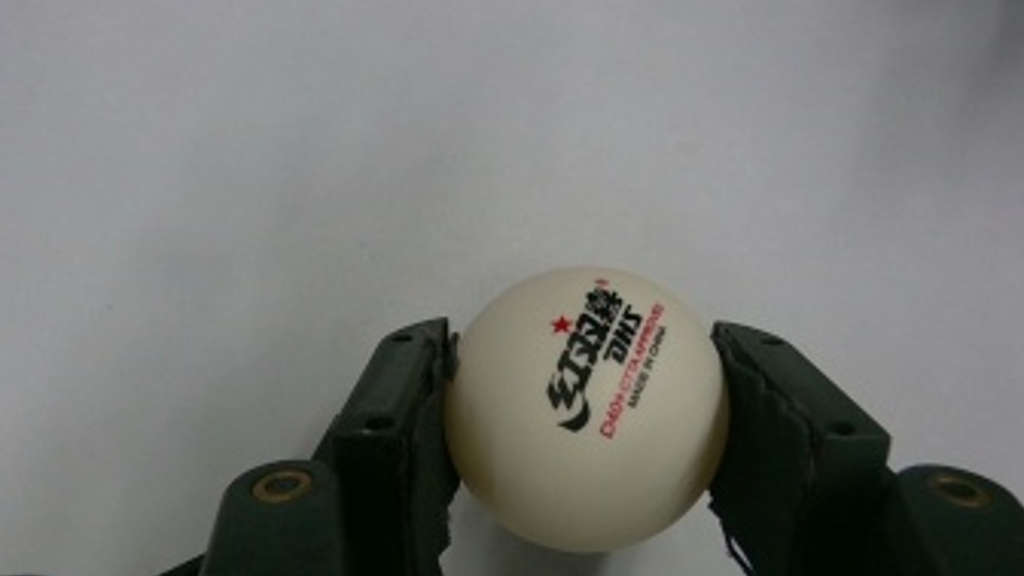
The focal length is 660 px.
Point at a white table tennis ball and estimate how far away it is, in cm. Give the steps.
Pixel: (586, 403)
Opposite edges: (586, 269), (586, 550)
Apparent size = 550 − 269 = 281 px
Actual size ≈ 3.3 cm
Depth = focal length × actual size / apparent size = 660 × 3.3 / 281 = 7.8 cm
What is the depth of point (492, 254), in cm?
14.4
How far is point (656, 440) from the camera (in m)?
0.072
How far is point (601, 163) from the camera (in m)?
0.152
